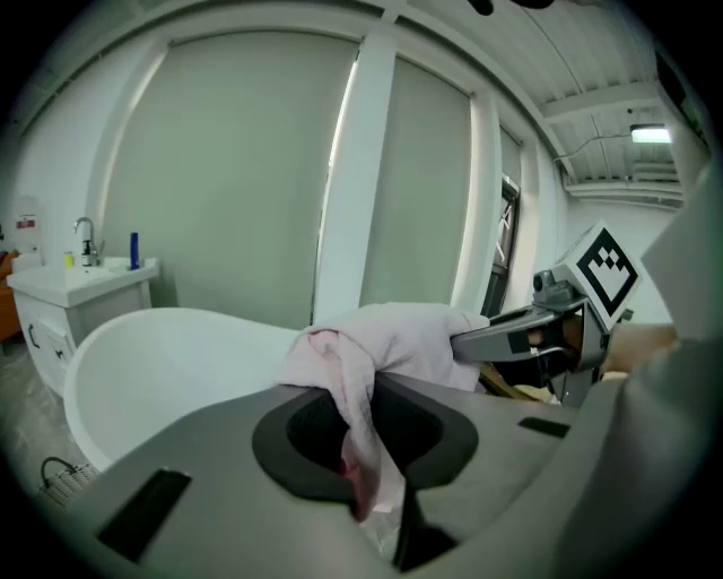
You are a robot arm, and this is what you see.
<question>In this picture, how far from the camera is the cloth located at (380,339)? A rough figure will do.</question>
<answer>11 centimetres</answer>
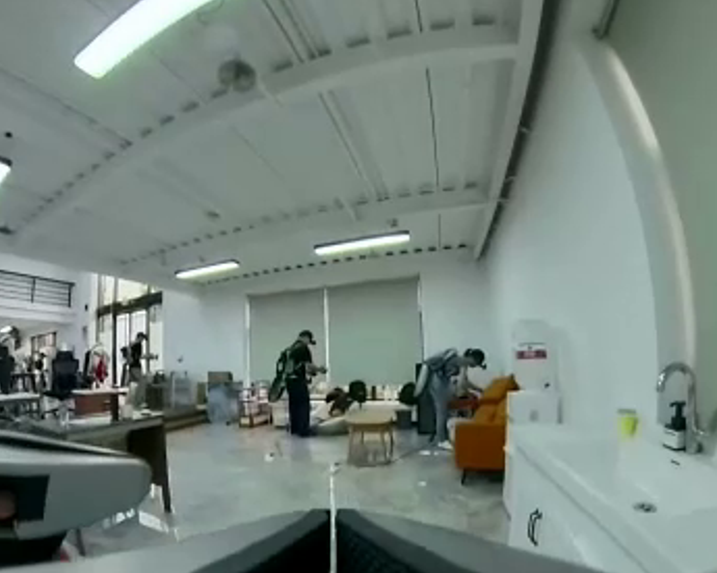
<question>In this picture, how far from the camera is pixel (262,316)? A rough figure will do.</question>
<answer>513 centimetres</answer>
